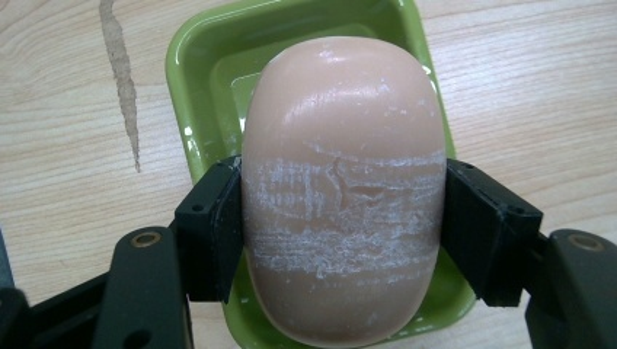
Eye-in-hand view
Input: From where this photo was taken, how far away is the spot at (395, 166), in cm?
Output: Approximately 7.0cm.
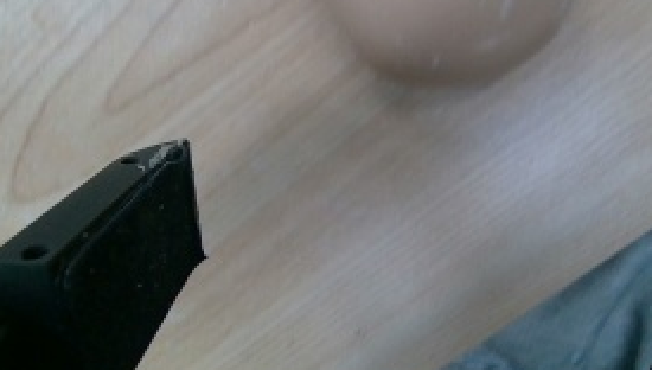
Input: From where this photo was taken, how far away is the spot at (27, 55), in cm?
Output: Approximately 13.5cm.
